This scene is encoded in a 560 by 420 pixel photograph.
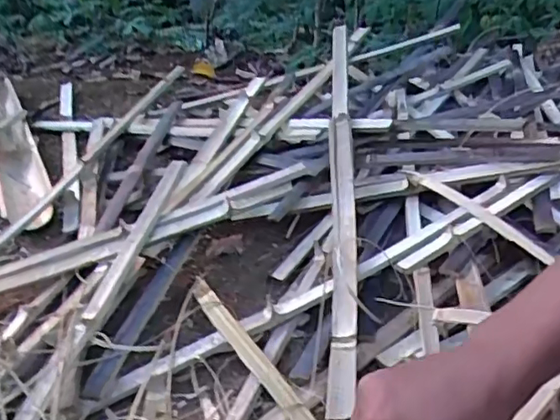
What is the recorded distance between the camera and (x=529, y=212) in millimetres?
962

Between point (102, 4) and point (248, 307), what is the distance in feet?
6.620

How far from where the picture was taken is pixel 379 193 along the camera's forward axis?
41.22 inches

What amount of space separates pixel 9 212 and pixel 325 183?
0.600 m

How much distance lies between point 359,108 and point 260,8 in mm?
1500

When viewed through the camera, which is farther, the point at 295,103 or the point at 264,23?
the point at 264,23

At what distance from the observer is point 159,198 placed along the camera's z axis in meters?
1.065

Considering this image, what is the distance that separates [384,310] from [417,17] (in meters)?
1.292

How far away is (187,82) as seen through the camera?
1927 millimetres

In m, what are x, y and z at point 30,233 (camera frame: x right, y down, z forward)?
(-0.483, 0.045, 1.200)

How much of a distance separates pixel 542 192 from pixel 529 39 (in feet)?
3.708

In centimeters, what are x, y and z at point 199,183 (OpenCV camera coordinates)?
(-15.7, -5.2, 119.4)

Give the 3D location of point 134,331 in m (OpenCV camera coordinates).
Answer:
(-0.209, 0.175, 0.887)

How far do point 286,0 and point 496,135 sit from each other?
173.6 cm

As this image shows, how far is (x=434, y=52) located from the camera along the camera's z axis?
1.375 m

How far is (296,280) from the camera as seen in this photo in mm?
978

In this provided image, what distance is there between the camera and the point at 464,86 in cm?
131.6

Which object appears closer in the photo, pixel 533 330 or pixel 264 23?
pixel 533 330

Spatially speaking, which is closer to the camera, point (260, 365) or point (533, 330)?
point (533, 330)

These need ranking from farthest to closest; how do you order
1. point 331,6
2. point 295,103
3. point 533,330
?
point 331,6, point 295,103, point 533,330

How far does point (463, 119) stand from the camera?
3.397 feet

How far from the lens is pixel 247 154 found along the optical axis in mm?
1188

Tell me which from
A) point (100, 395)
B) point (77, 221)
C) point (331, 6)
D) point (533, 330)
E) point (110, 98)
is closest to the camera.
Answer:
point (533, 330)
